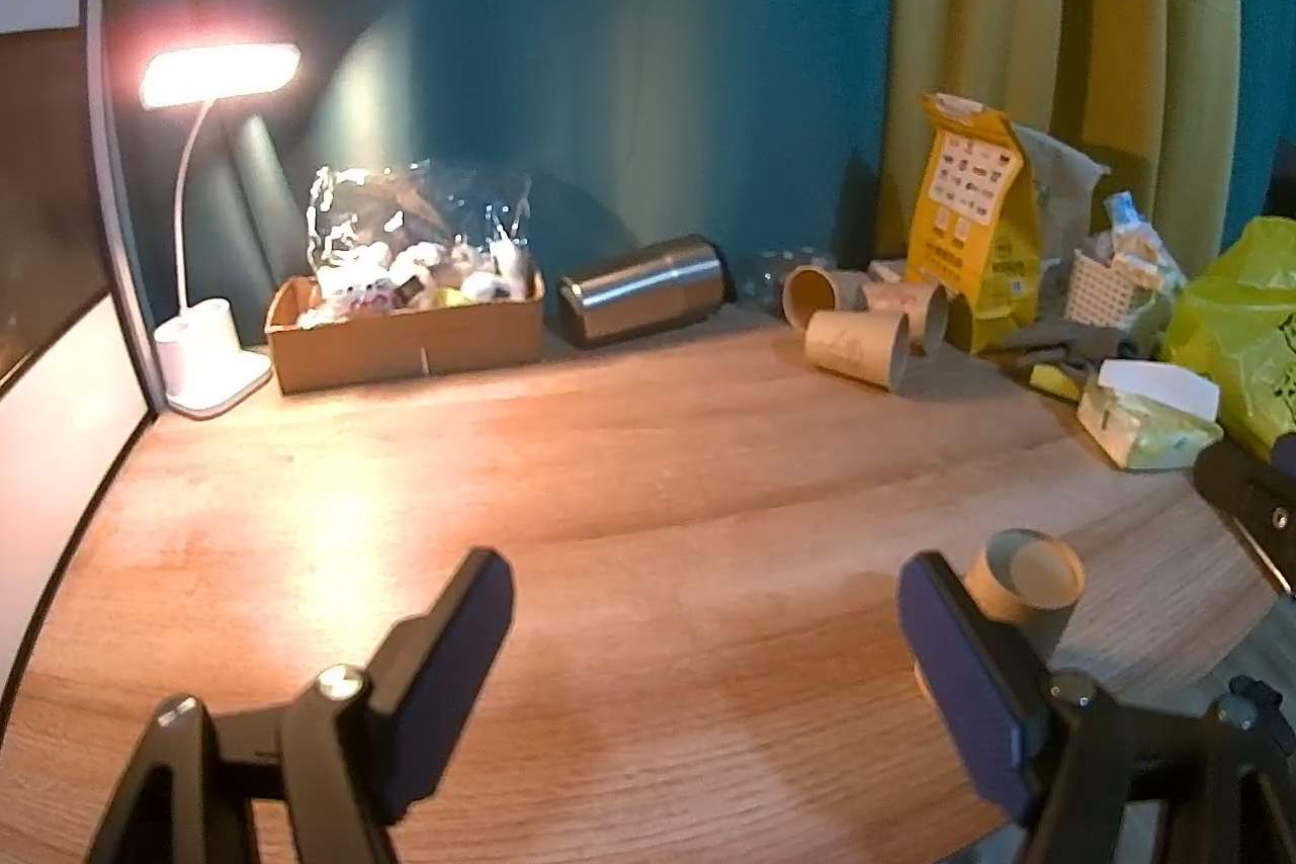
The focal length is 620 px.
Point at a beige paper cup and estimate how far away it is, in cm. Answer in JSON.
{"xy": [864, 347], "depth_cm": 51.9}
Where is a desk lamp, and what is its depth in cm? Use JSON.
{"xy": [206, 370], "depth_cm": 44.2}
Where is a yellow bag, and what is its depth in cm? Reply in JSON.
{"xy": [976, 220], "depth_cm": 57.1}
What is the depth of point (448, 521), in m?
0.367
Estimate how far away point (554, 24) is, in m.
0.505
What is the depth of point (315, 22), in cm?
40.0
